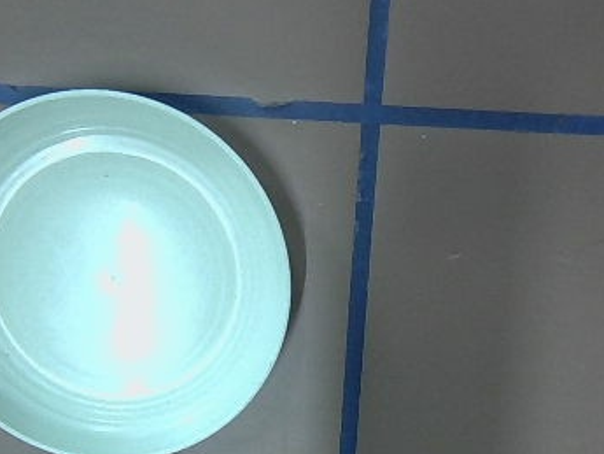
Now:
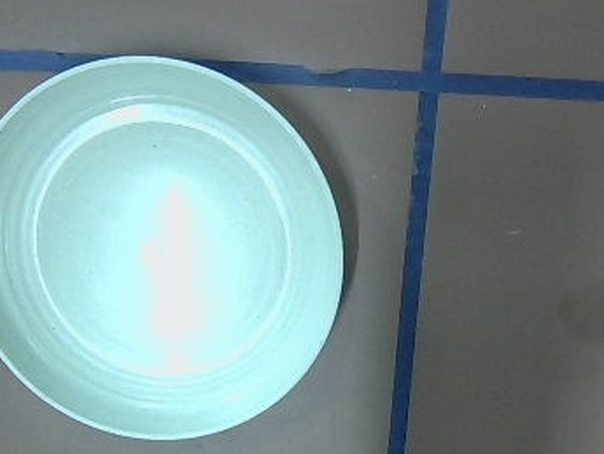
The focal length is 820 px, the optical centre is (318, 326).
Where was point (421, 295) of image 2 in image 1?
[367, 317]
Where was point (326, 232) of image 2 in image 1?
[274, 258]
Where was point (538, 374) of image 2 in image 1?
[481, 392]
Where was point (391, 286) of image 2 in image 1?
[338, 309]
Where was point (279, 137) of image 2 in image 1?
[227, 167]
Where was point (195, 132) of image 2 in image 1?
[145, 162]
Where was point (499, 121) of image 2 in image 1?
[439, 151]
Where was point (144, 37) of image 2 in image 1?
[95, 71]
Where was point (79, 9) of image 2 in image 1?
[31, 44]
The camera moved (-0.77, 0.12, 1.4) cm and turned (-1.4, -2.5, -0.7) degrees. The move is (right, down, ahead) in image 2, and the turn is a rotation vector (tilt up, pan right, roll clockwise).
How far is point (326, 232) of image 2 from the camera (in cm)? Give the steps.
In image 1: (274, 258)
Lens distortion: small
Without the rotation = (274, 258) rotated by (1.4, 2.5, 0.7) degrees = (311, 238)
Parallax in x = 311 − 326 = -15 px
Pixels from centre = 311 − 318 = -7 px
Depth = (focal length × move right − pixels from centre × move ahead) / parallax = (820 × (-0.77) − (-7) × 1.4) / (-15) = (-631.4 − (-9.8)) / (-15) = -621.6 / (-15) = 41.4 cm
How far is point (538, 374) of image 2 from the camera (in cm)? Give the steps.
In image 1: (481, 392)
Lens distortion: small
Without the rotation = (481, 392) rotated by (1.4, 2.5, 0.7) degrees = (518, 375)
Parallax in x = 518 − 538 = -20 px
Pixels from centre = 518 − 318 = 200 px
Depth = (focal length × move right − pixels from centre × move ahead) / parallax = (820 × (-0.77) − 200 × 1.4) / (-20) = (-631.4 − 280) / (-20) = -911.4 / (-20) = 45.6 cm
